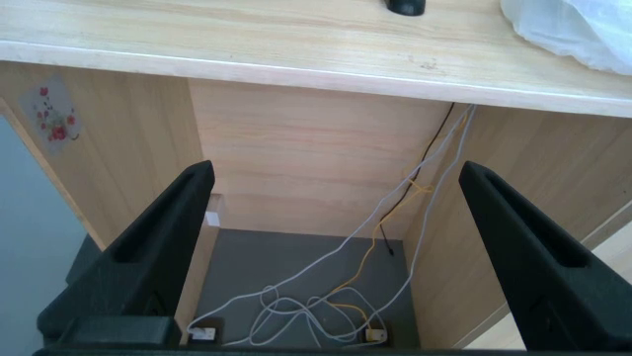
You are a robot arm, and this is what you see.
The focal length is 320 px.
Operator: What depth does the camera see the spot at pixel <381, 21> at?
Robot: The depth of the spot at pixel <381, 21> is 397 mm.
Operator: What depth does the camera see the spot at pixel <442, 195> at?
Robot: The depth of the spot at pixel <442, 195> is 1010 mm.
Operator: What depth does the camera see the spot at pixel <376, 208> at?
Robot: The depth of the spot at pixel <376, 208> is 1206 mm.
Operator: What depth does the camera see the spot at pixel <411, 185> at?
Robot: The depth of the spot at pixel <411, 185> is 1106 mm.
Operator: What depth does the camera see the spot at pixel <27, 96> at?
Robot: The depth of the spot at pixel <27, 96> is 372 mm.
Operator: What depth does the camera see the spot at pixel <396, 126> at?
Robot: The depth of the spot at pixel <396, 126> is 938 mm.
